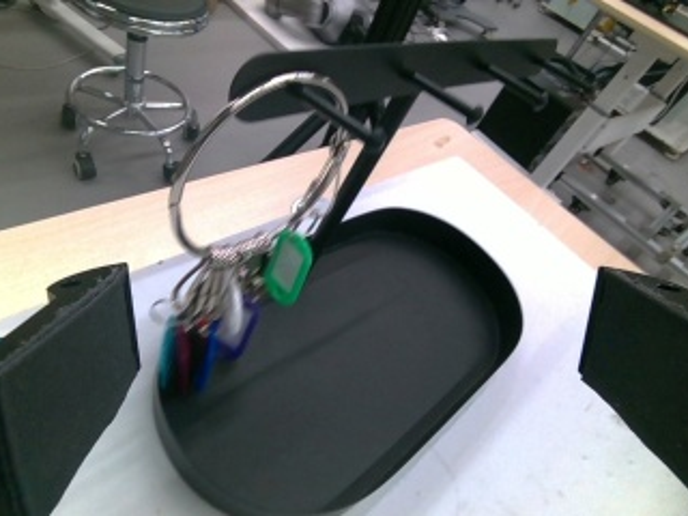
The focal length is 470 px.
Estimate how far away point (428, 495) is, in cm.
27.3
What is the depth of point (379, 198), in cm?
45.6
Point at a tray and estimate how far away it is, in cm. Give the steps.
Location: (366, 360)
Edges: (285, 309), (413, 454)
Apparent size = sqrt((413 - 285)^2 + (454 - 309)^2) = 193 px
Real size: about 12.3 cm
Depth = focal length * real size / apparent size = 470 * 12.3 / 193 = 30.0 cm
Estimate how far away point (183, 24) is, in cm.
102.3
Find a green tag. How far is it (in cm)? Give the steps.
Location: (287, 267)
Edges: (269, 261), (306, 275)
Apparent size = sqrt((306 - 269)^2 + (275 - 261)^2) = 40 px
Real size: about 1.9 cm
Depth = focal length * real size / apparent size = 470 * 1.9 / 40 = 22.3 cm
